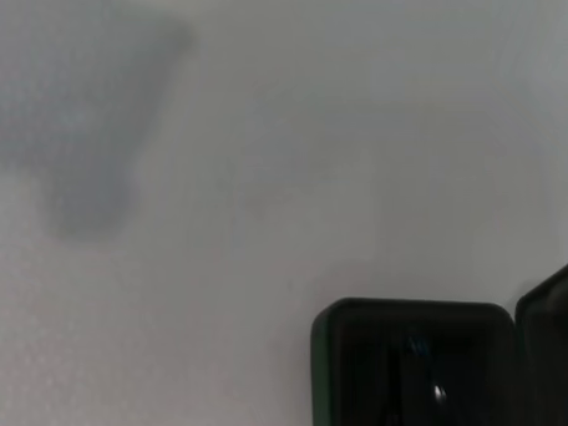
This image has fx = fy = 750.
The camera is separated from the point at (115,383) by 19.3 cm.
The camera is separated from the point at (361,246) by 22.3 cm.
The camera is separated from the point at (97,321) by 19.7 cm.
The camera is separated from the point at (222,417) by 19.7 cm.
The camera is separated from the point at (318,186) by 22.5 cm.
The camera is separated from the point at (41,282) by 19.7 cm.
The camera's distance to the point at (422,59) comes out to 25.0 cm.
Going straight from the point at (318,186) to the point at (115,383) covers 8.0 cm.
